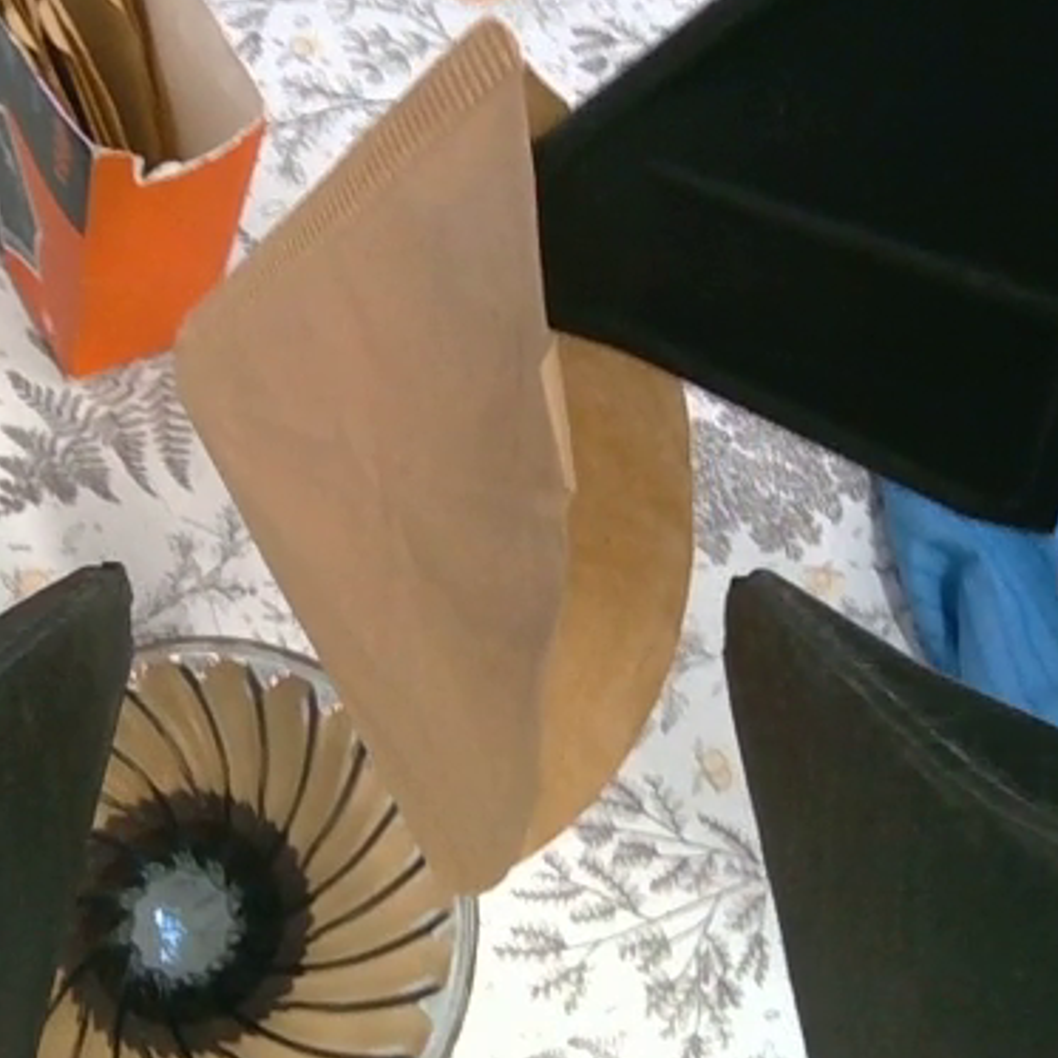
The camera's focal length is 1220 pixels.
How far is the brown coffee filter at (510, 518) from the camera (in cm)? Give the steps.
Actual span ≈ 9.4 cm
Endpoints: (330, 173), (630, 745)
Span in the image = √((630 − 330)² + (745 − 173)²) = 646 px
Distance from the camera = focal length × actual span ÷ span in the image = 1220 × 9.4 ÷ 646 = 17.8 cm
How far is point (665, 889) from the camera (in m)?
0.42
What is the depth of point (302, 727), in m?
0.30
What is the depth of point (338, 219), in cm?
17.4
